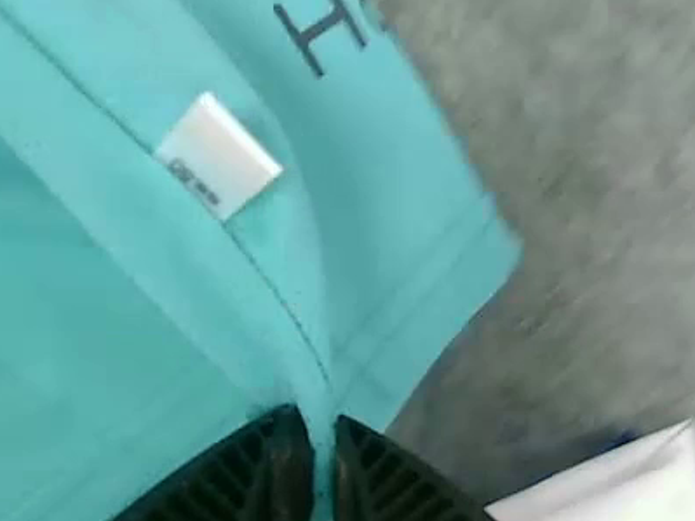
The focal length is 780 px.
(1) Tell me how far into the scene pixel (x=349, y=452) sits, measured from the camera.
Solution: 4.8 inches
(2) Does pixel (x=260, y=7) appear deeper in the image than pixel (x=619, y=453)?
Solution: no
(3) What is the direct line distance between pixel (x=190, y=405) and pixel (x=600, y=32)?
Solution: 6.2 inches
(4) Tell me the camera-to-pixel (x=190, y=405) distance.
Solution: 7.0 inches
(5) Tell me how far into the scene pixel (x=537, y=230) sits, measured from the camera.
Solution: 9.2 inches
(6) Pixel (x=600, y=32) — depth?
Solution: 9.1 inches
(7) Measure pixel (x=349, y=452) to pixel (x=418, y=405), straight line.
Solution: 4.3 inches
